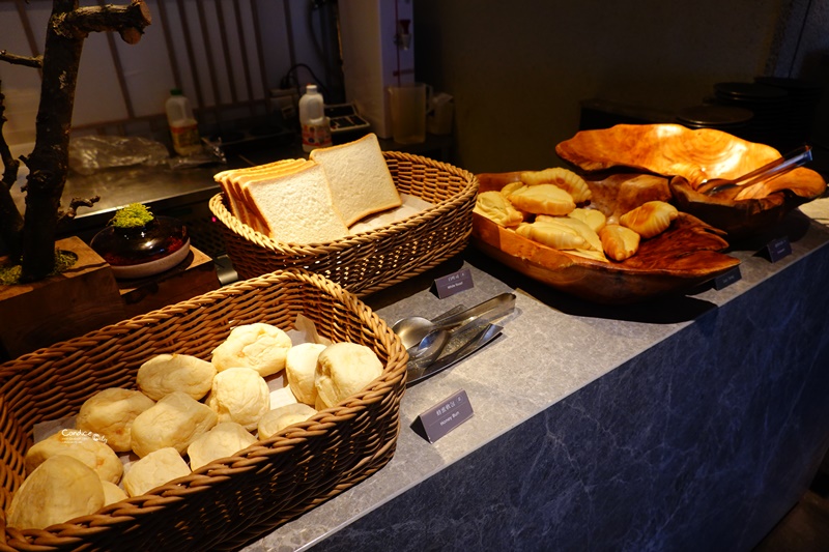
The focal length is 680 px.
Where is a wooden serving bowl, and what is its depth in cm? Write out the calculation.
Position in the image: (610, 278)
Edge pixels: (472, 238), (737, 263)
Size in pixels = √((737 − 472)² + (263 − 238)²) = 266 px
True size ≈ 39.4 cm
Distance = focal length × true size / size in pixels = 680 × 39.4 / 266 = 100.7 cm
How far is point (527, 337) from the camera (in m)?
0.980
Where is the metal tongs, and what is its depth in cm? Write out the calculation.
Position in the image: (450, 335)
Edge pixels: (409, 354), (514, 304)
Size in pixels = √((514 − 409)² + (354 − 304)²) = 116 px
True size ≈ 16.2 cm
Distance = focal length × true size / size in pixels = 680 × 16.2 / 116 = 95.0 cm
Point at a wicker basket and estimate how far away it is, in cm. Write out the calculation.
Position in the image: (370, 247)
Edge pixels: (233, 265), (472, 209)
Size in pixels = √((472 − 233)² + (265 − 209)²) = 245 px
True size ≈ 36.4 cm
Distance = focal length × true size / size in pixels = 680 × 36.4 / 245 = 101.0 cm
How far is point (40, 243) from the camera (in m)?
0.856
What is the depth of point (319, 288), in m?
0.903
